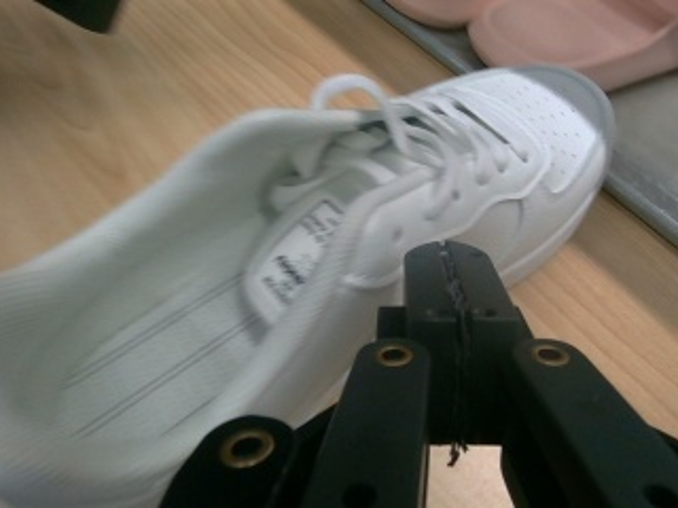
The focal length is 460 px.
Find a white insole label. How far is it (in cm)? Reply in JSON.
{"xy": [284, 269], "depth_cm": 17.8}
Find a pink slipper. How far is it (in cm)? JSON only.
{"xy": [621, 39], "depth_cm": 28.6}
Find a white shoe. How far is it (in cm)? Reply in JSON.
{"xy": [187, 322], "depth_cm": 18.2}
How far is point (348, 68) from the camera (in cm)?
29.2
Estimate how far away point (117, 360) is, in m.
0.173
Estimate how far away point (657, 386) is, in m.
0.208
